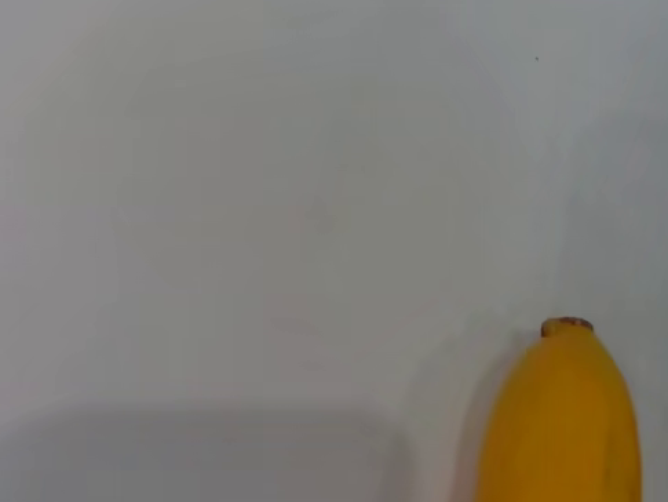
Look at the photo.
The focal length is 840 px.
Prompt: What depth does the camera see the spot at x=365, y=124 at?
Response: ~0.273 m.

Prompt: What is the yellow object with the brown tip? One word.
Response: Banana

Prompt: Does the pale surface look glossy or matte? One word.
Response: Matte

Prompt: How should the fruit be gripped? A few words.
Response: Gently, to avoid bruising it

